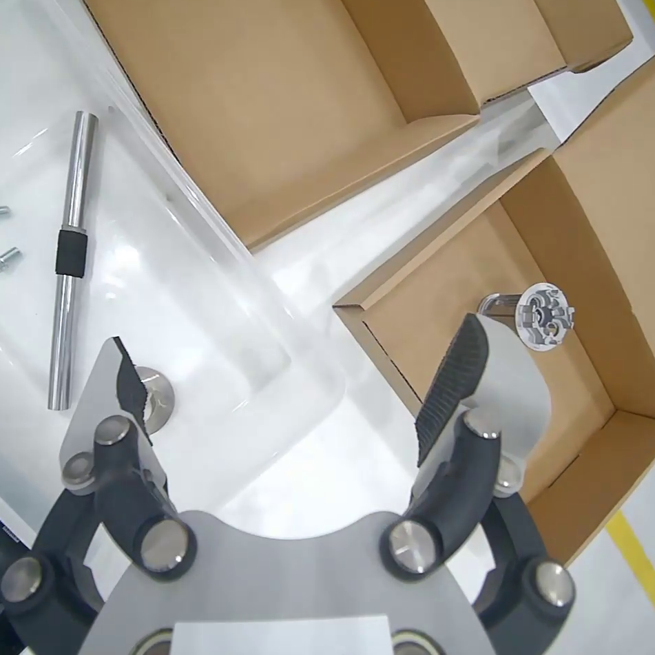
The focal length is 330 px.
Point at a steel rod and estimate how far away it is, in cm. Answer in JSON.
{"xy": [67, 266], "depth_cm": 24.5}
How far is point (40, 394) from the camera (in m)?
0.256
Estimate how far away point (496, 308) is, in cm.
30.7
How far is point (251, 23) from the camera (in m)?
0.281
